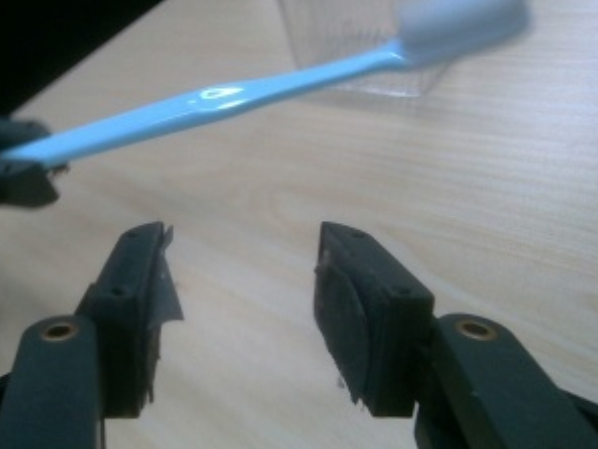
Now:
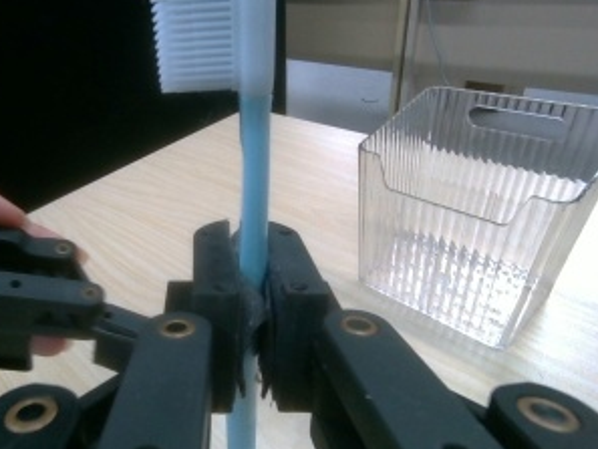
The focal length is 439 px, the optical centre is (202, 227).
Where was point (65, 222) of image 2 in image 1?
[42, 114]
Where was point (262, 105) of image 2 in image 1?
moved
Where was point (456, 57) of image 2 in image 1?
out of view
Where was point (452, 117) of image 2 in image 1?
out of view
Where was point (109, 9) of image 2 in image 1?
out of view
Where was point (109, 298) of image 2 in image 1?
[89, 156]
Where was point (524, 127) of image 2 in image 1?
out of view
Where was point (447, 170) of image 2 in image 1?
out of view
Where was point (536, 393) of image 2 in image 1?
on the gripper
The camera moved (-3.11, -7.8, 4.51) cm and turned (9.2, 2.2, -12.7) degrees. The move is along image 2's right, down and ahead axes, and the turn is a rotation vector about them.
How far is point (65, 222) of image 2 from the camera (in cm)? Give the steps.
In image 1: (42, 114)
Lens distortion: small
With the camera's turn undone = (42, 114) rotated by (-9.2, -2.2, 12.7) degrees = (49, 152)
Shift in y = 152 - 222 = -70 px
Pixels from centre = 152 - 227 = -75 px
Depth = (focal length × move down - pixels from centre × move ahead) / shift = (439 × (-7.8) - (-75) × 4.51) / (-70) = (-3424.2 - (-338.25)) / (-70) = -3085.95 / (-70) = 44.1 cm
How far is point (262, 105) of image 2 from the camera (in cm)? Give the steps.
In image 1: it moved, so can't triangulate
Depth by eye ≈ 7.7 cm
